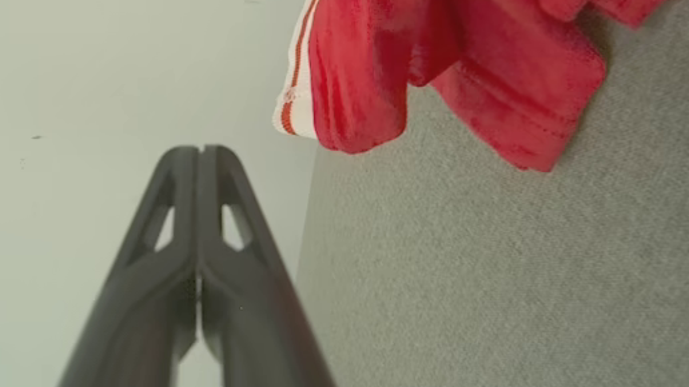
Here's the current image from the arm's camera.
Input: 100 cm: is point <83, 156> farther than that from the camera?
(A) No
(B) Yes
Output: (A)
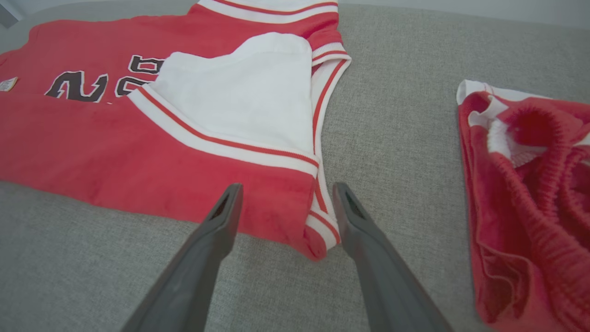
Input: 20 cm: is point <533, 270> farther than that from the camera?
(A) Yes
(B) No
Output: (B)
